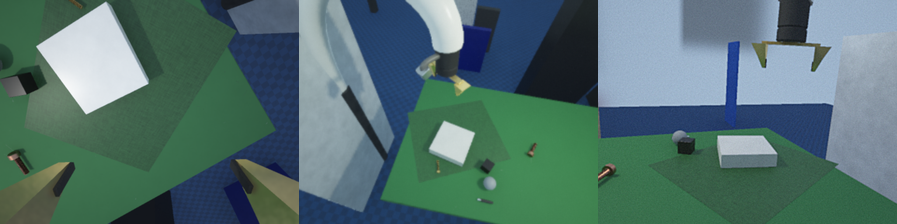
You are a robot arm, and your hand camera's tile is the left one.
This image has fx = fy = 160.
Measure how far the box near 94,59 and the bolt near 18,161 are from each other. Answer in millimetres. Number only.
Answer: 307
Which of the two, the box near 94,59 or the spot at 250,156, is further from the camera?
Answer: spot at 250,156
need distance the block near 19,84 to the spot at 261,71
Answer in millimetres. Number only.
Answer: 1232
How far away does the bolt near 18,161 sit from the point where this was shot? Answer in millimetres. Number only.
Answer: 367
